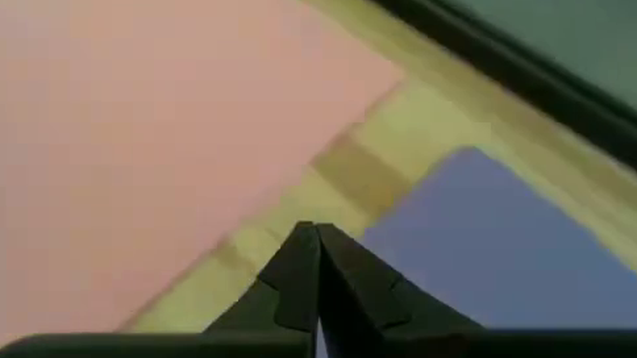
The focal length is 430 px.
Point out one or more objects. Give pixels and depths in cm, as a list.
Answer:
- purple sheet [491,236]: 21.6 cm

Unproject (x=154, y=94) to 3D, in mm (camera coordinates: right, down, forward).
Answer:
(-93, -48, 236)

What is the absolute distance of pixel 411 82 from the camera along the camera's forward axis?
26.1cm

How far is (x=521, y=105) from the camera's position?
263 millimetres

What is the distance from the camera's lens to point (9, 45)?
0.803 ft

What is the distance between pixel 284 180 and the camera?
0.719ft

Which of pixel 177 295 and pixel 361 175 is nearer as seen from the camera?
pixel 177 295

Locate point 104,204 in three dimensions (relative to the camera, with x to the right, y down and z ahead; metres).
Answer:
(-0.105, 0.013, 0.201)

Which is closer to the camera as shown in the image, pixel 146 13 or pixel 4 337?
pixel 4 337

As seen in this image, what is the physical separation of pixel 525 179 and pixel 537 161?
16 millimetres

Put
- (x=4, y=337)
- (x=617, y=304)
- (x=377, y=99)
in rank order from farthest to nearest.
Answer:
(x=377, y=99) > (x=617, y=304) > (x=4, y=337)

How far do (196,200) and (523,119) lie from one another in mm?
190

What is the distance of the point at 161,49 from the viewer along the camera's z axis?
253mm

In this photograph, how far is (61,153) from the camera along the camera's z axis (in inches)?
8.37

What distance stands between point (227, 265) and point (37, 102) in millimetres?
147

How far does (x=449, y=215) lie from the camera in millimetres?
219

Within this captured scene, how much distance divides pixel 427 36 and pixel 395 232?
0.464 feet

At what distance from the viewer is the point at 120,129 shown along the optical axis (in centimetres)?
22.3
